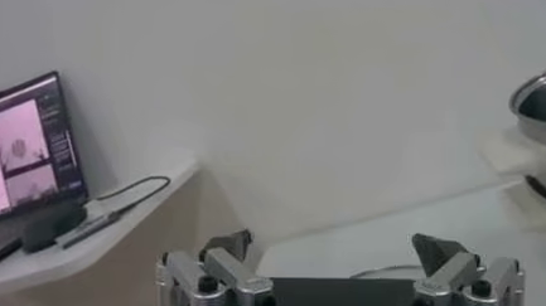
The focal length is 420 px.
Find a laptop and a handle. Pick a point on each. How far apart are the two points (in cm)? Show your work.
Laptop: at (0, 160), depth ≈ 79.3 cm
Handle: at (518, 158), depth ≈ 34.3 cm
Offset across the image ≈ 78.0 cm
Depth offset = 79.3 - 34.3 = 45.0 cm
Straight-line distance = sqrt(offset across the image^2 + depth offset^2) = sqrt(78.0^2 + 45.0^2) = 90.0 cm
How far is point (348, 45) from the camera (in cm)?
70.0
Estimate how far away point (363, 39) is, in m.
0.694
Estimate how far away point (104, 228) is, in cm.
53.8
